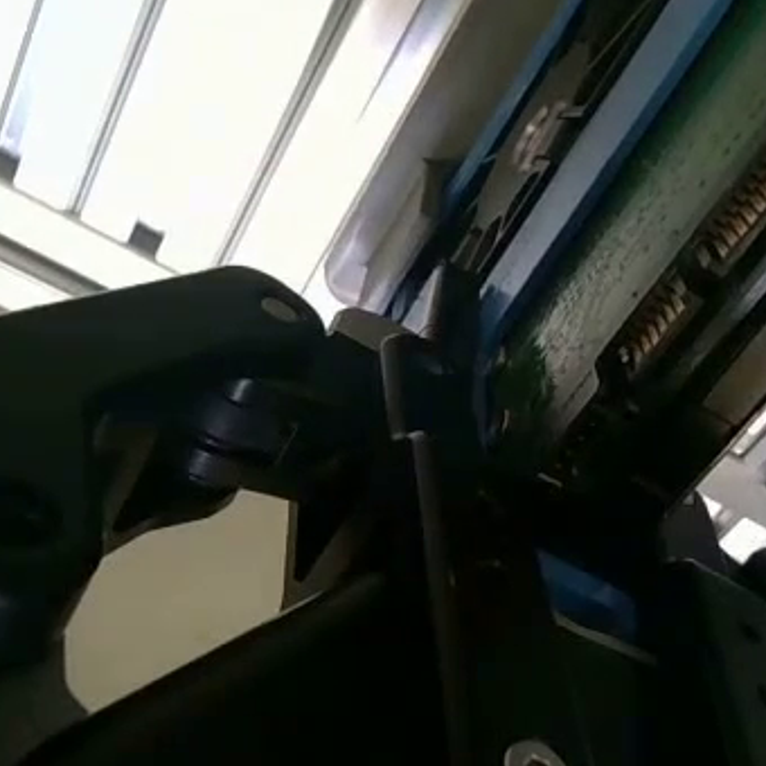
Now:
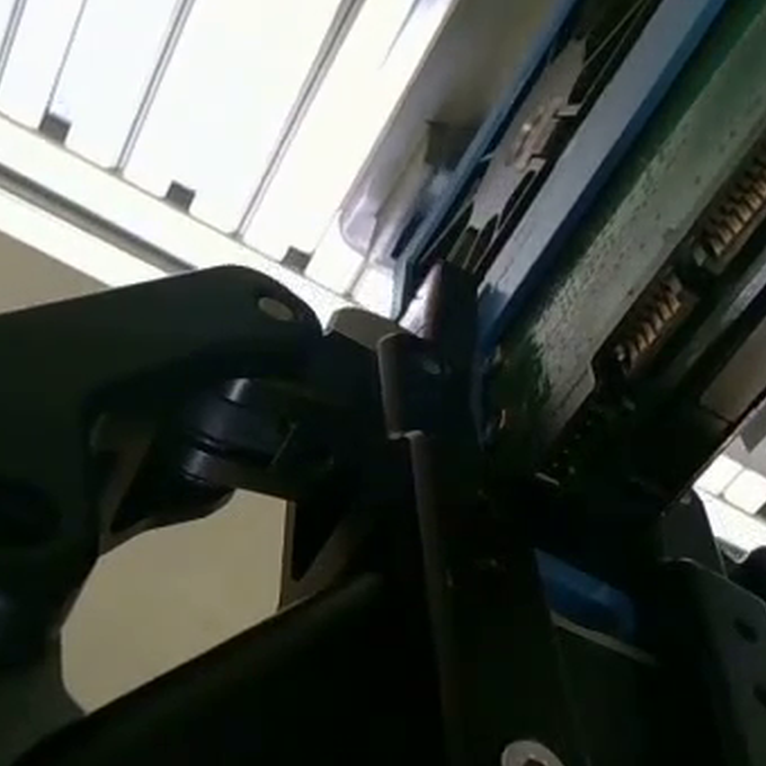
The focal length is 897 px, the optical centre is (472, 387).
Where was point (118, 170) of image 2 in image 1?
[74, 212]
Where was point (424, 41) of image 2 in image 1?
[421, 68]
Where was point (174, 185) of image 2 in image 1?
[139, 227]
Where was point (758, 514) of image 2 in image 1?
out of view
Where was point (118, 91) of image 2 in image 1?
[71, 123]
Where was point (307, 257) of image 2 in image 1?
hidden
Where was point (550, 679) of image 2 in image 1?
on the gripper
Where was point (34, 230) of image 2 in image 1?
out of view
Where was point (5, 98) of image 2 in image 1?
out of view
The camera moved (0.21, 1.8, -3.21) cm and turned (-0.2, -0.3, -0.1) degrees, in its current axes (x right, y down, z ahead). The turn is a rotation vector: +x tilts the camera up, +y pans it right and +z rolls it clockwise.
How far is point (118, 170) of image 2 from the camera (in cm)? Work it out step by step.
Match in image 1: (74, 212)
Lens distortion: small
Without the rotation = (74, 212) rotated by (0.2, 0.3, 0.1) degrees = (80, 208)
Disparity in x = 80 - 118 = -38 px
Pixels from centre = 80 - 472 = -392 px
Depth = (focal length * move right - pixels from centre * move ahead) / disparity = (897 * 0.21 - (-392) * (-3.21)) / (-38) = (188.37 - 1258.32) / (-38) = -1069.95 / (-38) = 28.2 cm
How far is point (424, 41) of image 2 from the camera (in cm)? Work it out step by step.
Match in image 1: (421, 68)
Lens distortion: small
Without the rotation = (421, 68) rotated by (0.2, 0.3, 0.1) degrees = (426, 64)
Disparity in y = 64 - 41 = 23 px
Pixels from centre = 64 - 387 = -323 px
Depth = (focal length * move down - pixels from centre * move ahead) / disparity = (897 * 1.8 - (-323) * (-3.21)) / 23 = (1614.6 - 1036.83) / 23 = 577.77 / 23 = 25.1 cm
